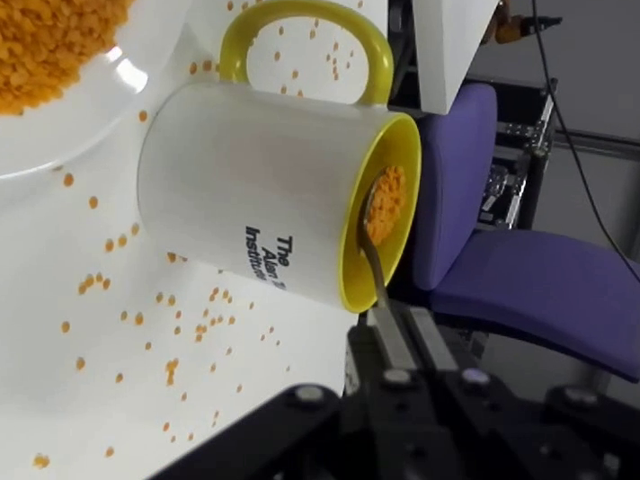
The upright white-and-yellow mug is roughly 11.4 cm across.
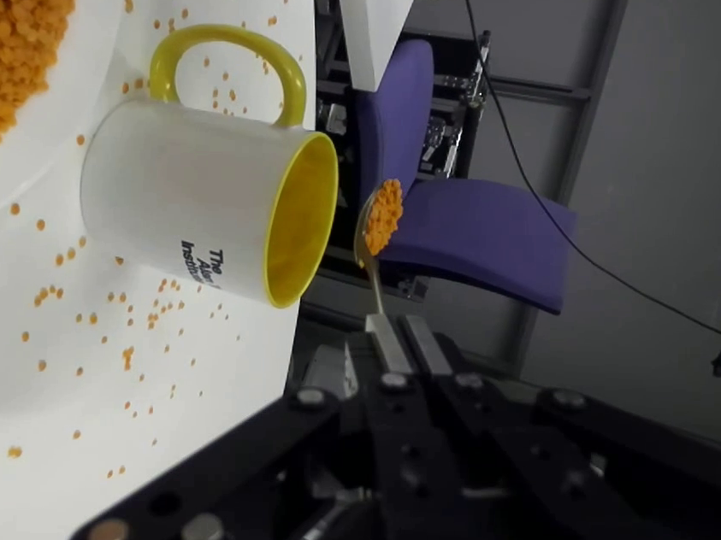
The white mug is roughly 11.5 cm across.
